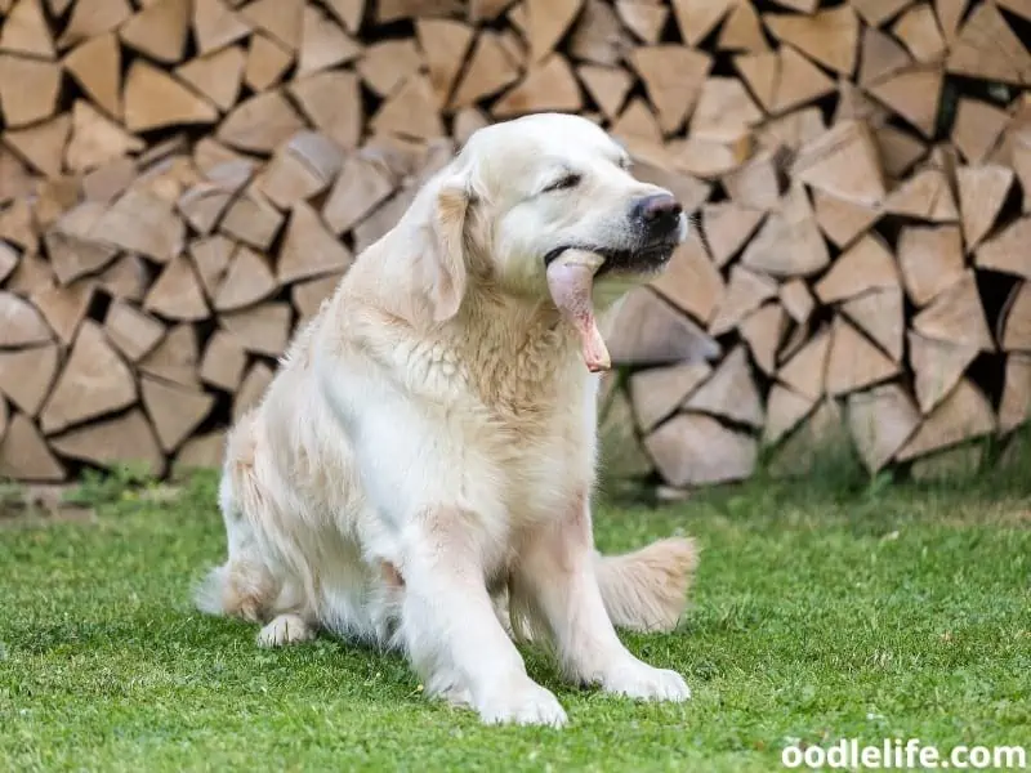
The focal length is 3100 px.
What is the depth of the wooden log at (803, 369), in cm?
1273.4
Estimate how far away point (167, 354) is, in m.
13.969
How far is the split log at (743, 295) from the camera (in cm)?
1285.2
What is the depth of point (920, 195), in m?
12.344
